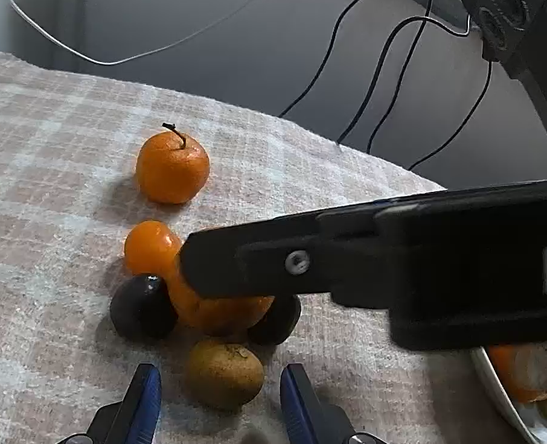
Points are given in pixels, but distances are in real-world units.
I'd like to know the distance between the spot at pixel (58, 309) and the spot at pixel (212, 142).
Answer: roughly 15.2cm
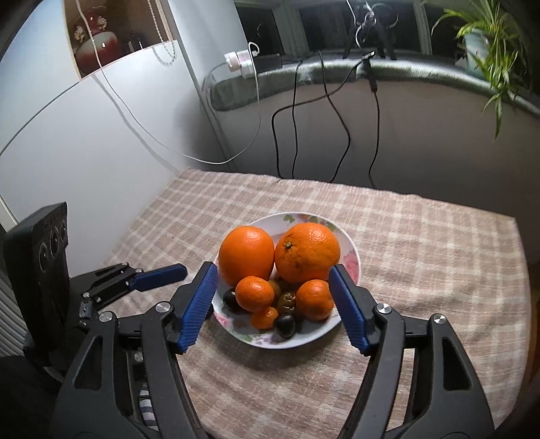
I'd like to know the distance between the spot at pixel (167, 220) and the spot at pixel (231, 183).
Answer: roughly 16.3cm
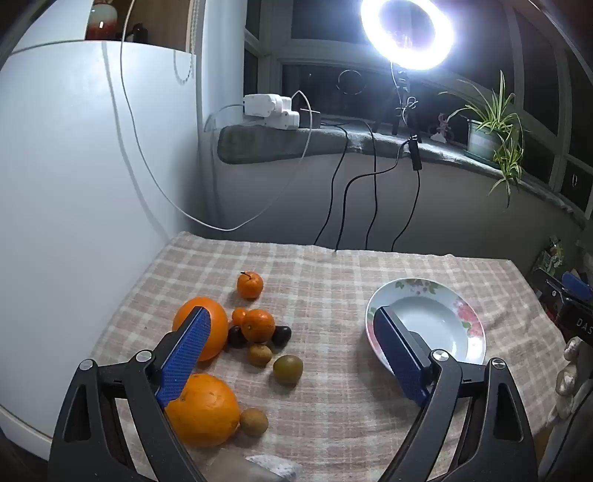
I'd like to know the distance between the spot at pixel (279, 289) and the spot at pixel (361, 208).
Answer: roughly 29.8cm
